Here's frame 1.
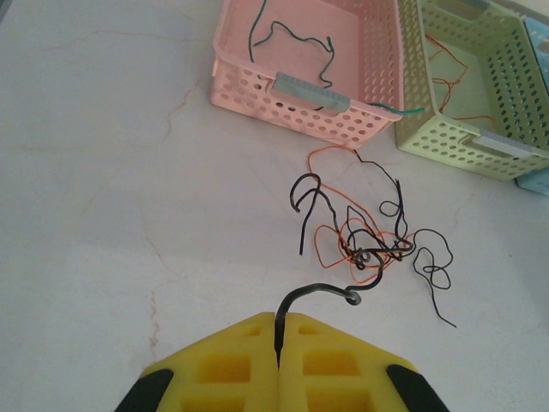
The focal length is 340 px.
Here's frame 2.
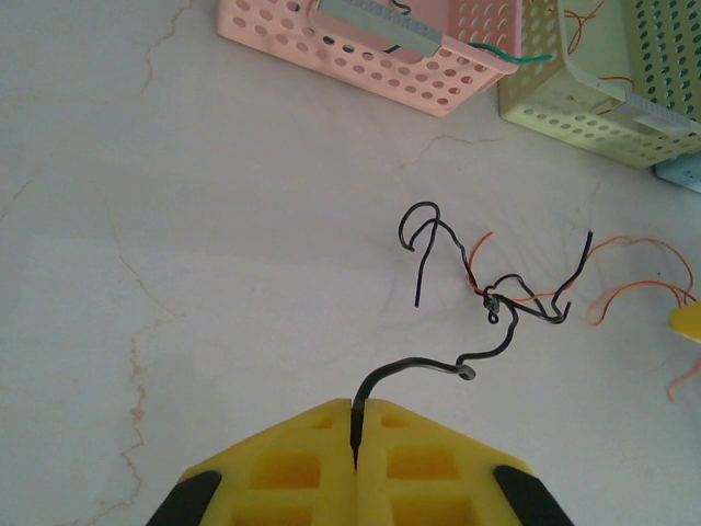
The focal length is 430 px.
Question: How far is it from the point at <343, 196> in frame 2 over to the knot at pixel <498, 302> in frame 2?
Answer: ~14.9 cm

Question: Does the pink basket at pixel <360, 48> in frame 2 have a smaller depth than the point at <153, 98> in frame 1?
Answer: Yes

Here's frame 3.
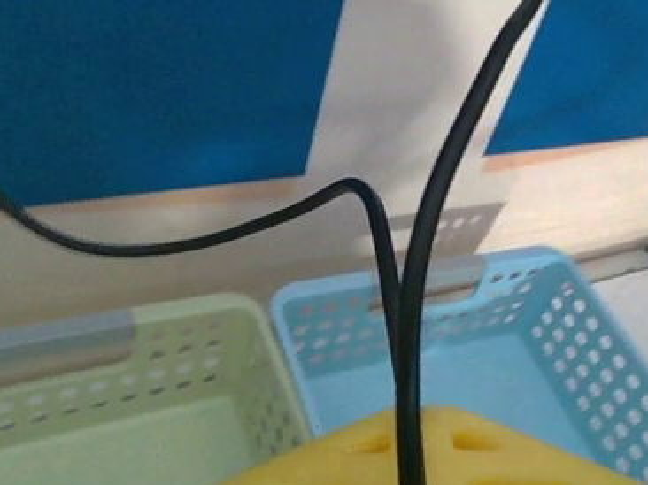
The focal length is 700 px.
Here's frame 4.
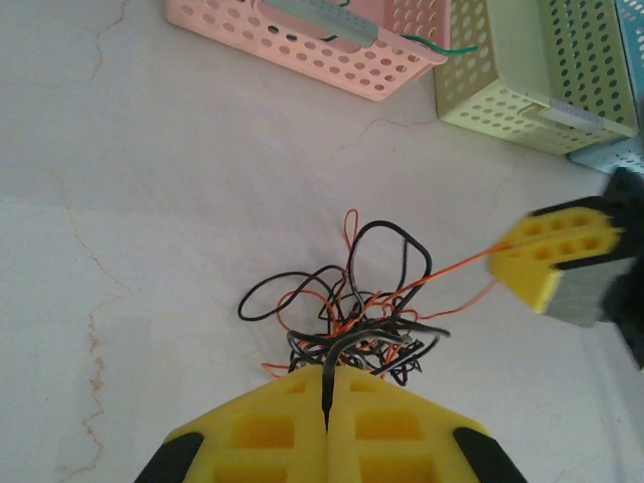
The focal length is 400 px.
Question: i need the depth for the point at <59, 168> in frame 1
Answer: ~30.6 cm

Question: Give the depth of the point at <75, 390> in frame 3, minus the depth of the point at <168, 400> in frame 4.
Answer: 15.3 cm

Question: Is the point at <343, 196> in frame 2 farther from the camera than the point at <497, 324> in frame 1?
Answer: No

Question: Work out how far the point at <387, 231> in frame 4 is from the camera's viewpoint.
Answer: ~33.9 cm

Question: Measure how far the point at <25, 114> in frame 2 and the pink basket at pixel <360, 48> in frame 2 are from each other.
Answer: ~20.8 cm

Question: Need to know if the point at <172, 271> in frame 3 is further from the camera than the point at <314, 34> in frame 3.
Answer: Yes

